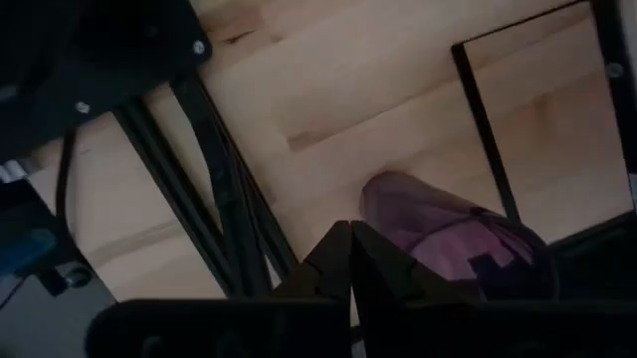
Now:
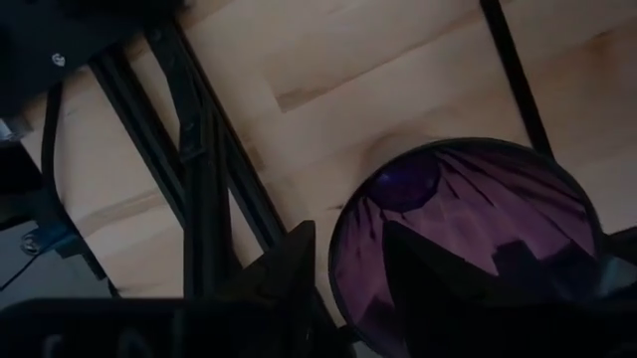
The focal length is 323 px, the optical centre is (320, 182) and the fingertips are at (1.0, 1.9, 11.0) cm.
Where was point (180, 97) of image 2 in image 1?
[209, 147]
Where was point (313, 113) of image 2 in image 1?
[319, 154]
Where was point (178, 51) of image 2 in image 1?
[202, 101]
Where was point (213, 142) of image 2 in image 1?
[241, 186]
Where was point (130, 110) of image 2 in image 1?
[151, 151]
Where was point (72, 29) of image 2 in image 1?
[98, 79]
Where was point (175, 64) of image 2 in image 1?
[201, 114]
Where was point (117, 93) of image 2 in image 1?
[139, 135]
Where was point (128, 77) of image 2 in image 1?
[147, 119]
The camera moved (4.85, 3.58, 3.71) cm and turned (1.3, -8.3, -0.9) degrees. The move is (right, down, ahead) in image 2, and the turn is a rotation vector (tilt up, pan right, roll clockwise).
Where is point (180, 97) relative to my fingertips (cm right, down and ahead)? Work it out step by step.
Match in image 1: (209, 147)
Lens distortion: small
Corrected for the turn = (209, 147) rotated by (-1.3, 8.3, 0.9) degrees = (260, 154)
Shift in x = 260 - 180 = 80 px
Pixels from centre = 260 - 320 = -60 px
Depth = (focal length × move right - pixels from centre × move ahead) / shift = (323 × 4.85 - (-60) × 3.71) / 80 = (1566.55 - (-222.6)) / 80 = 1789.15 / 80 = 22.4 cm
Right of the camera = (x - centre x) × depth / focal length = (180 - 320) × 22.4 / 323 = -9.7 cm
Down from the camera = (y - centre y) × depth / focal length = (97 - 182) × 22.4 / 323 = -5.9 cm
From the fingertips = (right, down, depth) - fingertips = (-9.7, -5.9, 22.4) - (1.0, 1.9, 11.0) = (-10.7, -7.8, 11.4) cm
Would the fingertips close on that exact spot? no
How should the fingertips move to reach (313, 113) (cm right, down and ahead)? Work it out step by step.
Match in image 1: (319, 154)
Lens distortion: small
Corrected for the turn = (319, 154) rotated by (-1.3, 8.3, 0.9) degrees = (366, 161)
Shift in x = 366 - 313 = 53 px
Pixels from centre = 366 - 320 = 46 px
Depth = (focal length × move right - pixels from centre × move ahead) / shift = (323 × 4.85 - 46 × 3.71) / 53 = (1566.55 - 170.66) / 53 = 1395.89 / 53 = 26.3 cm
Right of the camera = (x - centre x) × depth / focal length = (313 - 320) × 26.3 / 323 = -0.6 cm
Down from the camera = (y - centre y) × depth / focal length = (113 - 182) × 26.3 / 323 = -5.6 cm
From the fingertips = (right, down, depth) - fingertips = (-0.6, -5.6, 26.3) - (1.0, 1.9, 11.0) = (-1.6, -7.5, 15.3) cm
Would the fingertips close on that exact spot? no
